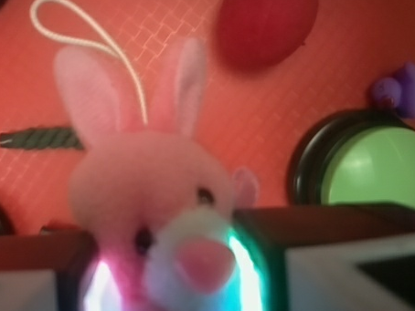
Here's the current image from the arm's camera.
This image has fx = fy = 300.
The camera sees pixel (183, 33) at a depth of 17 cm.
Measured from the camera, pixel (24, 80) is 16 cm away.
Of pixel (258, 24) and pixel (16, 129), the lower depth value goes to pixel (258, 24).
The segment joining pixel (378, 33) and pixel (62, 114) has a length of 20 cm.
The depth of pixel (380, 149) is 16 cm.
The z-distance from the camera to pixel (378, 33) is 19 cm.
